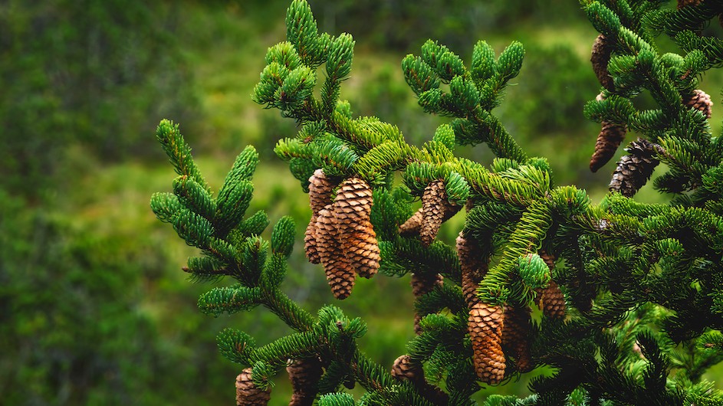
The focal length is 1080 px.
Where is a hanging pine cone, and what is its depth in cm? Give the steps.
Position in the image: (356, 226)
Endpoints: (349, 178), (366, 277)
Size in pixels = sqrt((366 - 349)**2 + (277 - 178)**2) = 100 px
True size ~ 6.3 cm
Depth = focal length * true size / size in pixels = 1080 * 6.3 / 100 = 68.0 cm
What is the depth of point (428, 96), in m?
0.769
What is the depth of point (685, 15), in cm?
75.4
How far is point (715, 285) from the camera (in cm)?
69.2
